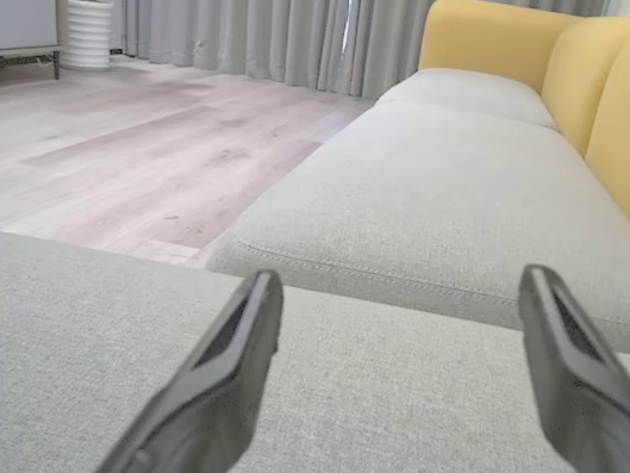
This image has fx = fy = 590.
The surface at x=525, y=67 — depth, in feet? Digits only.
8.4
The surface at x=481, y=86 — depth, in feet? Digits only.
6.8
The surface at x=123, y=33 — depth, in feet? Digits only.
13.1
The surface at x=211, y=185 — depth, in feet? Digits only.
6.0
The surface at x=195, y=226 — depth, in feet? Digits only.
5.0
